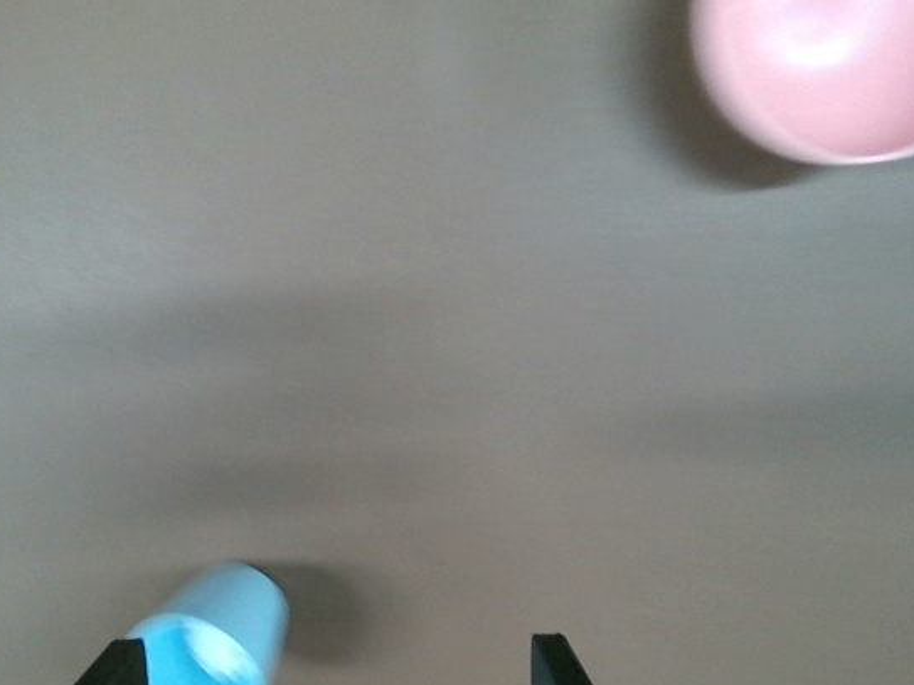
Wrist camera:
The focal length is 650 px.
(1) I need to center on the pink bowl located at [813, 76]. Shift left or right?
Solution: right
(2) by how far is the pink bowl located at [813, 76] above or below the gripper axis in the wrist cam image
Measure in centimeters.
Solution: 20.0 up
(3) Based on this wrist cam shot, is the blue cup located at [226, 638] left of where the TCP is now?
Solution: yep
(4) How far in the gripper's pointing direction does the blue cup located at [226, 638] lie beyond the fingertips? Measure in centimeters.
Solution: 17.0
